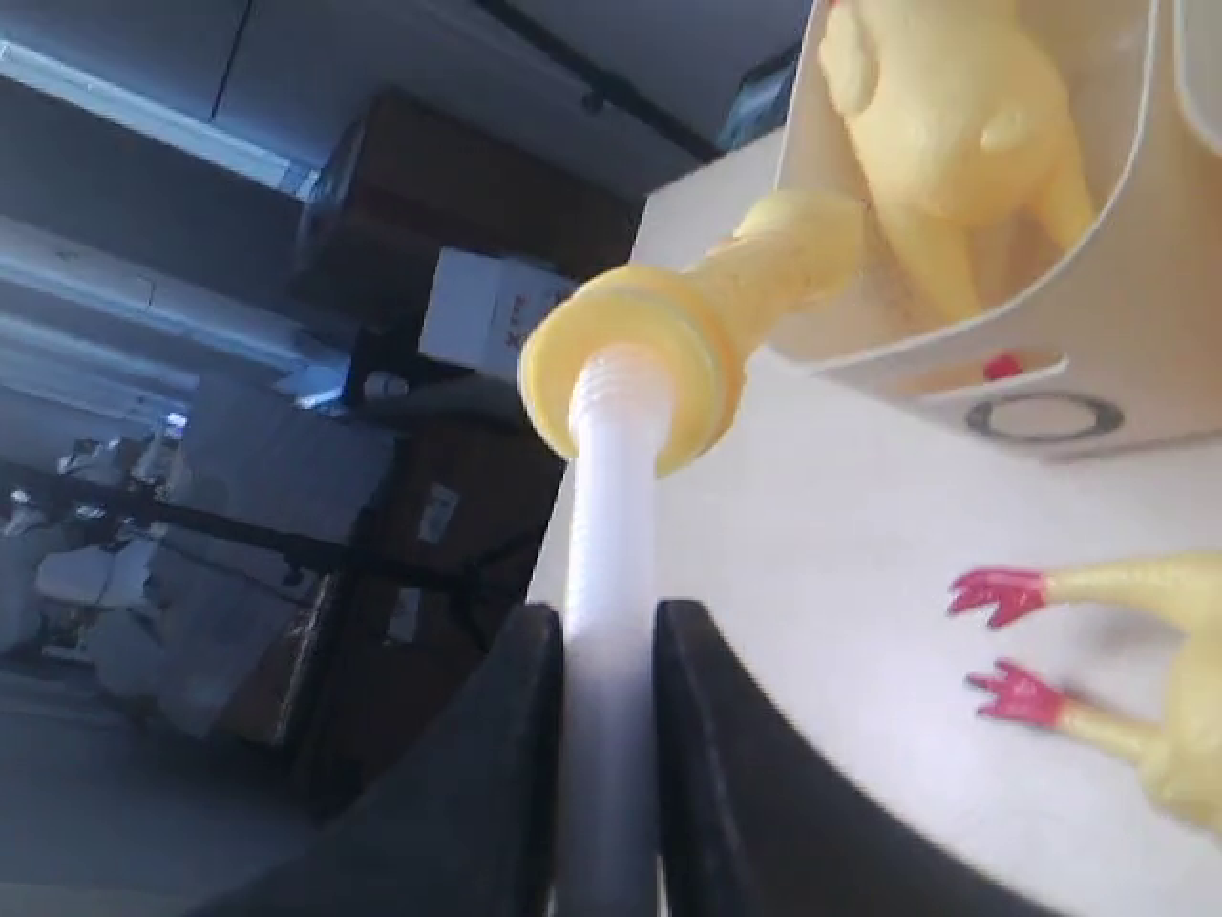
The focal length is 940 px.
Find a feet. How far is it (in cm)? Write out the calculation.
Position in the image: (1016, 593)
Edge pixels: (997, 568), (997, 627)
Span in the image = 627 - 568 = 59 px
Real span ≈ 2.7 cm
Distance from the camera = focal length × real span / span in the image = 940 × 2.7 / 59 = 43.0 cm
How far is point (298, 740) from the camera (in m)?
1.92
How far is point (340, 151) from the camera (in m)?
1.96
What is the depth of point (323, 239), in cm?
190.8
